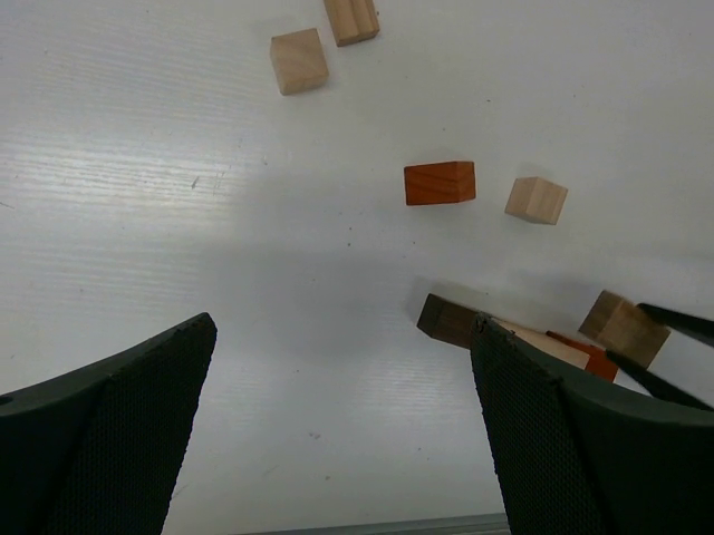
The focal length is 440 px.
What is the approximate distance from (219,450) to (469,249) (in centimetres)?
25.0

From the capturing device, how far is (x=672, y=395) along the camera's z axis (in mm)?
232

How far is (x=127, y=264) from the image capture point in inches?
11.65

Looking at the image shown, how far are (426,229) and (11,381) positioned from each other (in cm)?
30.9

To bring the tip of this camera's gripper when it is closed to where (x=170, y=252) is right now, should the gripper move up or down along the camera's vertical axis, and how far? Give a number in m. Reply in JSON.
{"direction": "up", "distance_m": 0.030}

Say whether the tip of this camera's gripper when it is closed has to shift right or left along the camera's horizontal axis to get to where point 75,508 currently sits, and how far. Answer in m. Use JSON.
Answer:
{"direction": "left", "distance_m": 0.046}

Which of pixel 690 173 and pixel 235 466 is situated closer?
pixel 235 466

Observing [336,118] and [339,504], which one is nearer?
[336,118]

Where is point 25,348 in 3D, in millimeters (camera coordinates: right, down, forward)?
(-221, 51, 289)

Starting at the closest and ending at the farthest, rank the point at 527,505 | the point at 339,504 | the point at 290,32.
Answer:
the point at 527,505
the point at 290,32
the point at 339,504

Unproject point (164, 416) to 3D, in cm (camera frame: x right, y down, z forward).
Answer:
(-5.1, 3.8, 11.4)

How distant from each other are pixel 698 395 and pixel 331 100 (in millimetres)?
460

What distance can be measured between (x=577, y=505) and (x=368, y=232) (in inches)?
10.52

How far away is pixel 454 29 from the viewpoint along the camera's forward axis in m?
0.325

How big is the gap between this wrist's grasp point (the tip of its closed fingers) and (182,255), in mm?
194

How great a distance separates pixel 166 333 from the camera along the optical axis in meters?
0.124

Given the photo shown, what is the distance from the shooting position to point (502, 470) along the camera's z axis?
11.7 centimetres

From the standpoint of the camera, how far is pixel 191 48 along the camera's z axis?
28.6 centimetres

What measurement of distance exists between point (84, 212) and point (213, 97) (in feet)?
0.374

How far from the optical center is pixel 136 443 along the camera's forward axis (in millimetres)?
101

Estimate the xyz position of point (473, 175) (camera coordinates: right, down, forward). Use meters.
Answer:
(0.091, -0.075, 0.342)

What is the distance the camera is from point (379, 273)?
13.38 inches

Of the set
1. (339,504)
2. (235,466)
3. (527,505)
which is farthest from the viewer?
(339,504)

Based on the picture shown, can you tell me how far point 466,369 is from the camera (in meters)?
0.372

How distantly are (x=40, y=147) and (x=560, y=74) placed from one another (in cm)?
38.1

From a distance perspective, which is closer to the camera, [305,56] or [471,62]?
[305,56]

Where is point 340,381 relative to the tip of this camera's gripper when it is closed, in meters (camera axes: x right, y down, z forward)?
(-0.007, 0.070, 0.196)
